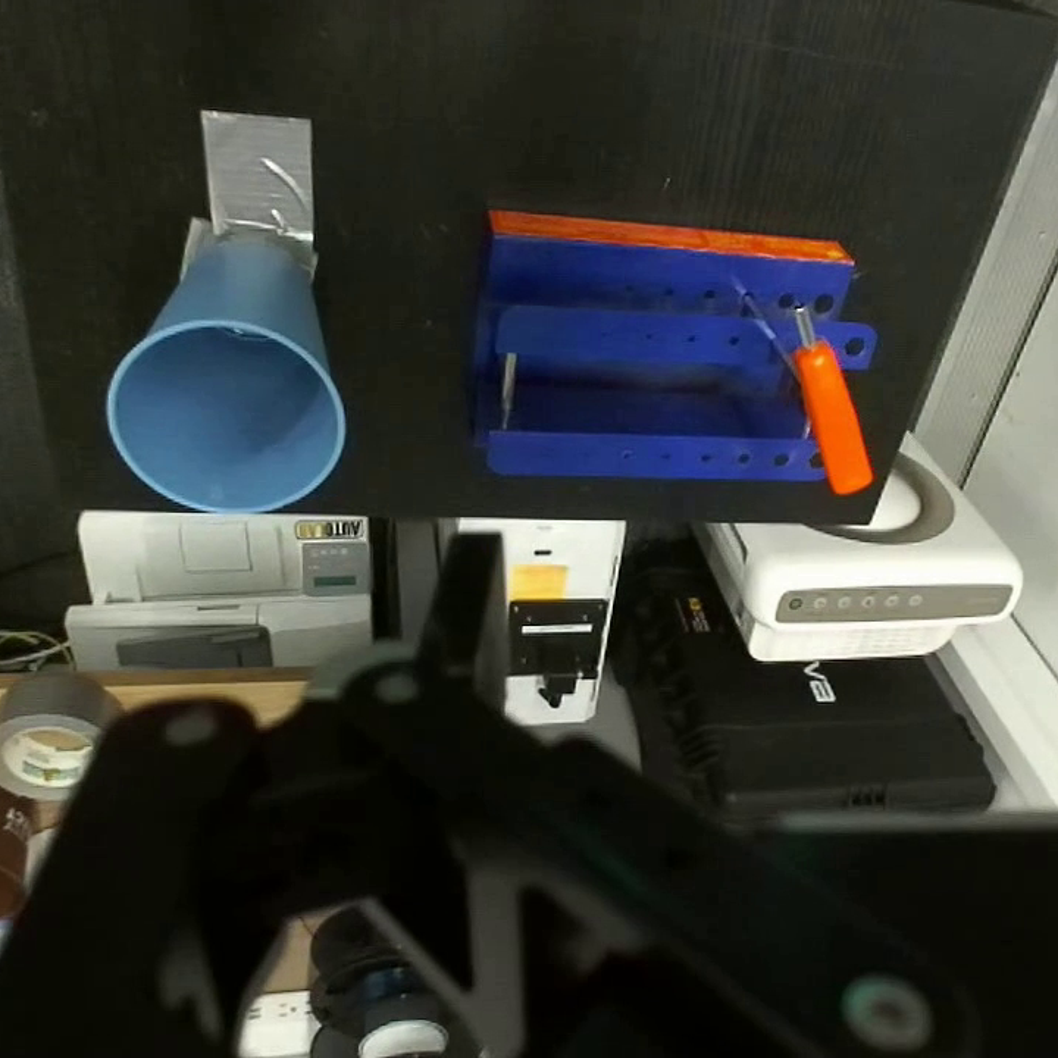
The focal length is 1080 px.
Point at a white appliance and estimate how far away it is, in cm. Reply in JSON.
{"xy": [869, 589], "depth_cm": 146.3}
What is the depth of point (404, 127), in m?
0.49
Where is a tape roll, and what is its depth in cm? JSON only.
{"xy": [53, 714], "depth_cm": 90.3}
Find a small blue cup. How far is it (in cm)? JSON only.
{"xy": [222, 391], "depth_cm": 49.0}
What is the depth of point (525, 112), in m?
0.49
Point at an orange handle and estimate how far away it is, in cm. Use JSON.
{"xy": [817, 365], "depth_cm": 41.8}
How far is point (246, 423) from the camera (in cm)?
48.3
